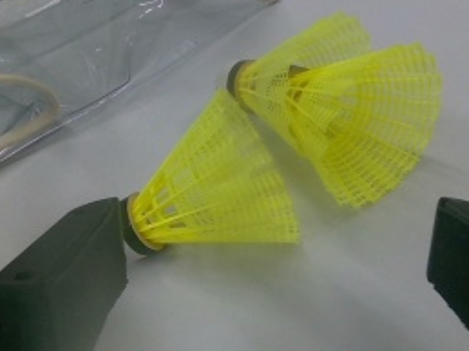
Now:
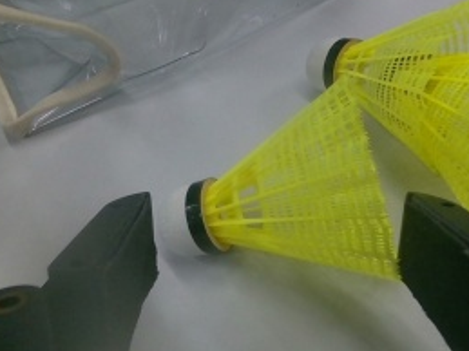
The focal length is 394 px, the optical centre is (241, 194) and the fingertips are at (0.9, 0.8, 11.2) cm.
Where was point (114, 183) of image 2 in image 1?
[62, 207]
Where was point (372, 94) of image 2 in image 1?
[262, 108]
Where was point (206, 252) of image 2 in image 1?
[143, 254]
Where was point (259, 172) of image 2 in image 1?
[168, 178]
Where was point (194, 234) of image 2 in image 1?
[129, 241]
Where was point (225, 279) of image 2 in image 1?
[164, 274]
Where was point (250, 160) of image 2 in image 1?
[161, 170]
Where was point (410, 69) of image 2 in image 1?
[285, 84]
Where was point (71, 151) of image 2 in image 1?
[22, 184]
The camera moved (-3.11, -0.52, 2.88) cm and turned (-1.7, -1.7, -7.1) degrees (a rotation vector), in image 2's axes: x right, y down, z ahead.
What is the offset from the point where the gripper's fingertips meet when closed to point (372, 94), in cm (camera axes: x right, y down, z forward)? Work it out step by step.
In image 1: (262, 108)
Lens distortion: small
Corrected for the turn = (262, 108) rotated by (1.7, 1.7, 7.1) degrees = (285, 99)
Shift in x = 285 - 372 = -87 px
Pixels from centre = 285 - 241 = 44 px
Depth = (focal length * move right - pixels from centre * move ahead) / shift = (394 * (-3.11) - 44 * 2.88) / (-87) = (-1225.34 - 126.72) / (-87) = -1352.06 / (-87) = 15.5 cm
Right of the camera = (x - centre x) * depth / focal length = (372 - 241) * 15.5 / 394 = 5.2 cm
Down from the camera = (y - centre y) * depth / focal length = (94 - 194) * 15.5 / 394 = -3.9 cm
Offset = (right, down, depth) - fingertips = (5.2, -3.9, 15.5) - (0.9, 0.8, 11.2) = (4.3, -4.7, 4.3) cm
Would the fingertips close on that exact spot? no
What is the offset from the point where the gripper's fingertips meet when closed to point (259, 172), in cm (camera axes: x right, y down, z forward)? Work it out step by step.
In image 1: (168, 178)
Lens distortion: small
Corrected for the turn = (168, 178) rotated by (1.7, 1.7, 7.1) degrees = (183, 158)
Shift in x = 183 - 259 = -76 px
Pixels from centre = 183 - 241 = -58 px
Depth = (focal length * move right - pixels from centre * move ahead) / shift = (394 * (-3.11) - (-58) * 2.88) / (-76) = (-1225.34 - (-167.04)) / (-76) = -1058.3 / (-76) = 13.9 cm
Right of the camera = (x - centre x) * depth / focal length = (259 - 241) * 13.9 / 394 = 0.6 cm
Down from the camera = (y - centre y) * depth / focal length = (172 - 194) * 13.9 / 394 = -0.8 cm
Offset = (right, down, depth) - fingertips = (0.6, -0.8, 13.9) - (0.9, 0.8, 11.2) = (-0.3, -1.6, 2.7) cm
Would the fingertips close on that exact spot? no
